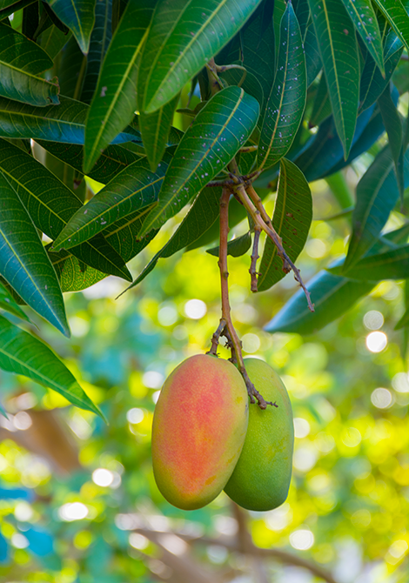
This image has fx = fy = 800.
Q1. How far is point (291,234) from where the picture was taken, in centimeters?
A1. 70.1 centimeters

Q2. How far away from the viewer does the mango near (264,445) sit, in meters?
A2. 0.649 meters

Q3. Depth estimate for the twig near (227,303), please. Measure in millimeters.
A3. 636 millimeters

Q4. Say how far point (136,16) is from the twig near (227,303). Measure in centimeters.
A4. 22.6 centimeters

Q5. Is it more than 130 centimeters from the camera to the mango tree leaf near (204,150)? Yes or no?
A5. no

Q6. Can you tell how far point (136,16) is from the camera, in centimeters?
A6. 53.5 centimeters

